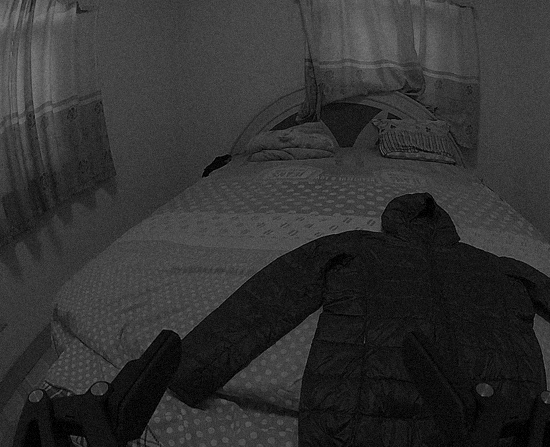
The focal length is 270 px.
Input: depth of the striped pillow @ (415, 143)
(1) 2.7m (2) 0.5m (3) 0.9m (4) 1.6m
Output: (4) 1.6m
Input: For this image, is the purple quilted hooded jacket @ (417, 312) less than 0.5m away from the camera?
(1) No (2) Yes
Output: (2) Yes
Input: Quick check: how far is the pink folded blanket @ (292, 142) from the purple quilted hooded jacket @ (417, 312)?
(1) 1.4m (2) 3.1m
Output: (1) 1.4m
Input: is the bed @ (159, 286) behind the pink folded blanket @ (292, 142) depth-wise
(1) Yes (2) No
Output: (2) No
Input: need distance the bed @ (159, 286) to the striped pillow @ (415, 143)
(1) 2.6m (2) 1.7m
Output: (2) 1.7m
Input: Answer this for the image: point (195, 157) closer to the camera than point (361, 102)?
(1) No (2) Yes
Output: (1) No
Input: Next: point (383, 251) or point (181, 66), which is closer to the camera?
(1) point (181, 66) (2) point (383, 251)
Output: (2) point (383, 251)
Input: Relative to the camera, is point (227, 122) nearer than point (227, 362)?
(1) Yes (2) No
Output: (2) No
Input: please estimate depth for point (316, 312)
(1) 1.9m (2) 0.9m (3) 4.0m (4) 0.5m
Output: (4) 0.5m
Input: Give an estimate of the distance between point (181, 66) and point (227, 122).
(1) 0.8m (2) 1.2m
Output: (1) 0.8m
